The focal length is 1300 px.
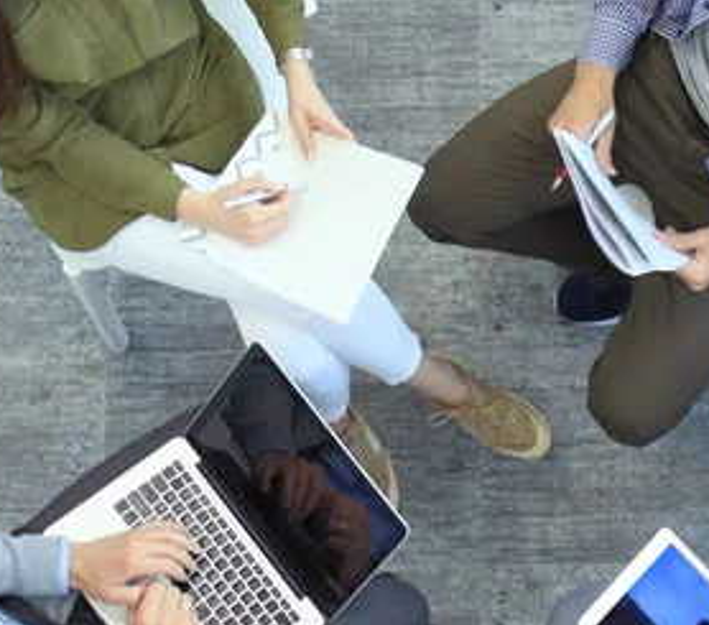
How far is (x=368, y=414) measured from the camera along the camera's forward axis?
2309 mm

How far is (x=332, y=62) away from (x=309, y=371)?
2.51 feet

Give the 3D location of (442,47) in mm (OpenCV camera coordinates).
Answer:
(164, -486, 2456)

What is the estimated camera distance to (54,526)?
1.75 metres

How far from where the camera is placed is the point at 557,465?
2247 millimetres

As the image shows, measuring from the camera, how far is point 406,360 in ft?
6.76

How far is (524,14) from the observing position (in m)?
2.46

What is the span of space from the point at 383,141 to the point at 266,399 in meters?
0.80

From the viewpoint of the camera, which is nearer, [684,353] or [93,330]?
[684,353]

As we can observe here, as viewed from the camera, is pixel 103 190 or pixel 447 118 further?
pixel 447 118

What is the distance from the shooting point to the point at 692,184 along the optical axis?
1.94m

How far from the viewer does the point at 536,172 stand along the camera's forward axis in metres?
2.02

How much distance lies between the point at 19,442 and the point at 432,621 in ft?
2.60

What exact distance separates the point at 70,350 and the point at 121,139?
64cm

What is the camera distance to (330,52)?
8.07 feet

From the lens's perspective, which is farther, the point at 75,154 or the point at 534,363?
the point at 534,363

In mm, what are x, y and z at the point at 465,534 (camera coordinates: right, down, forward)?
(193, 385, 2223)

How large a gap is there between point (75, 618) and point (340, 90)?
3.74ft

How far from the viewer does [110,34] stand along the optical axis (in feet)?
5.78

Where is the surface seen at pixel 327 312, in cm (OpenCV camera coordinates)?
(-4, 0, 180)

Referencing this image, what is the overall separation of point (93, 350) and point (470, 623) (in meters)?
0.83
